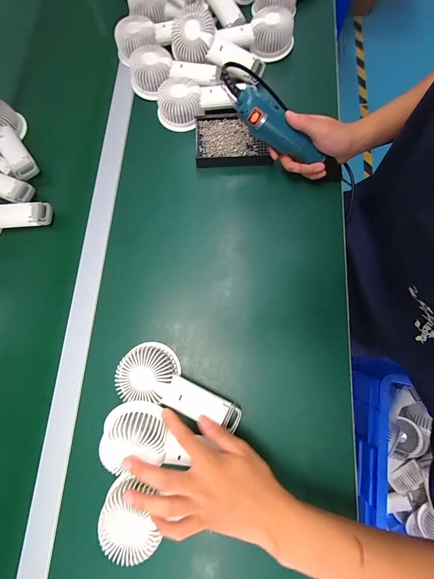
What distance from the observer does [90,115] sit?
1042 mm

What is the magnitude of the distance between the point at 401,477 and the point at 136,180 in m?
0.889

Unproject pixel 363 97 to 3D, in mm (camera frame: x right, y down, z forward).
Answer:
(812, -1066, 1308)

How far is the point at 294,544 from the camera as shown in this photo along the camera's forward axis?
0.239 meters

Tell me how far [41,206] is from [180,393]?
0.380 m

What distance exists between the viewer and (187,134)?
0.447 m

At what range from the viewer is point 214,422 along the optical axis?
30.2cm

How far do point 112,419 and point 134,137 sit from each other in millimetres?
462

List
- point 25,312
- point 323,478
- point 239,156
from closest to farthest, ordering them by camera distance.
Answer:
point 323,478
point 239,156
point 25,312

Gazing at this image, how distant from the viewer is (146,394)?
0.312m

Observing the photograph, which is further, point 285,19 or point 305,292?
point 285,19

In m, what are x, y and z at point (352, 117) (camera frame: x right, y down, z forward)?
(0.766, -0.970, 1.329)

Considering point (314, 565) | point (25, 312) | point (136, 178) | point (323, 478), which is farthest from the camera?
point (25, 312)

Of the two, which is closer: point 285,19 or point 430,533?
point 285,19

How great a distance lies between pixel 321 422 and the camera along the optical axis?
1.105ft

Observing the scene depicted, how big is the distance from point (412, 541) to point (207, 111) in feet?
2.129

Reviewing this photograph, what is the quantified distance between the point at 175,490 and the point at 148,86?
63.1 centimetres

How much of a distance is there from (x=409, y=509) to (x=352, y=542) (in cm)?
53.9

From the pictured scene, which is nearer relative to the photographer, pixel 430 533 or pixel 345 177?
pixel 345 177

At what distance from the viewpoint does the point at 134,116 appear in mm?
445

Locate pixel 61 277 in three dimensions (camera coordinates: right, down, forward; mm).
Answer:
(-495, -38, 752)

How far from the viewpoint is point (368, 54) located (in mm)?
1317

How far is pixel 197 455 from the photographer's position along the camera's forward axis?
0.273 meters
